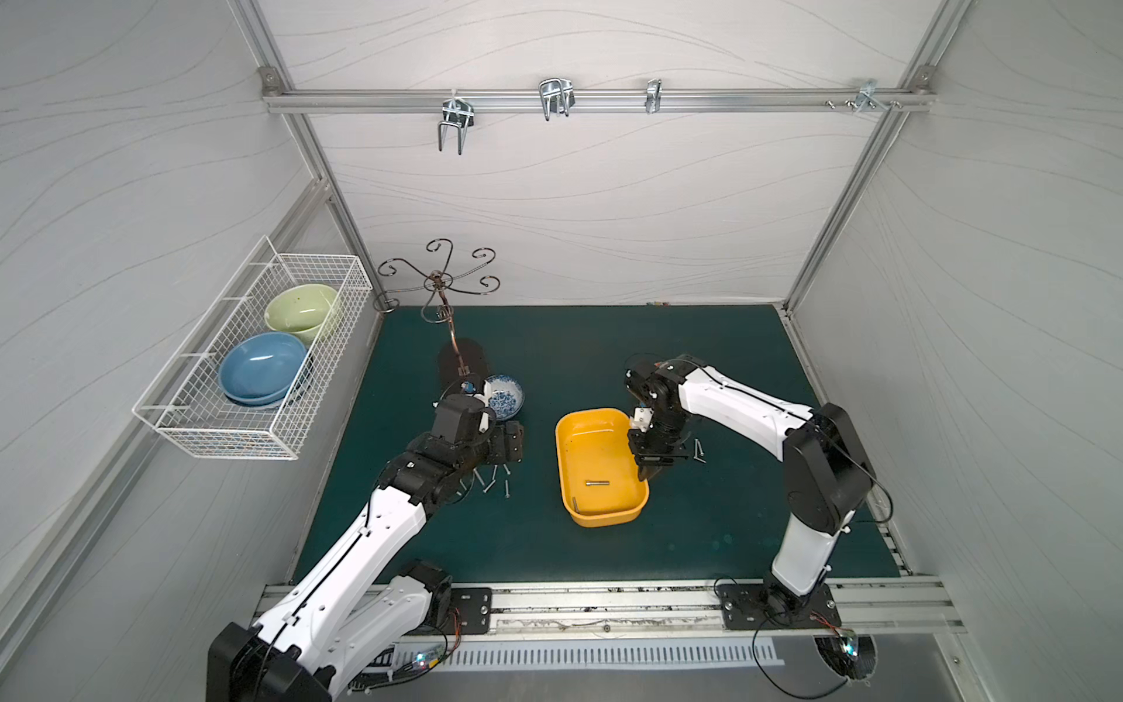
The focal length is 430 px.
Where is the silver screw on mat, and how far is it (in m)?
(493, 478), 0.909 m
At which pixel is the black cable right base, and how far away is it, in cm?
(720, 577), 76.3 cm
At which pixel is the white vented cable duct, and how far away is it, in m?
(688, 653), 0.717 m
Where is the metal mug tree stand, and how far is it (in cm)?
(440, 306), 92.8 cm
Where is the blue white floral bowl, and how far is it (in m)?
(506, 395), 1.028 m
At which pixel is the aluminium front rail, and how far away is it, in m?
(580, 608), 0.767 m
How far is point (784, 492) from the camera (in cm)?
52.0
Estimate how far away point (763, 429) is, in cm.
53.1
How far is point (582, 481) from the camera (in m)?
0.90
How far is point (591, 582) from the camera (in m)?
0.78
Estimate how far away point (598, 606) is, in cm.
76.8
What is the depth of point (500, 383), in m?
1.02
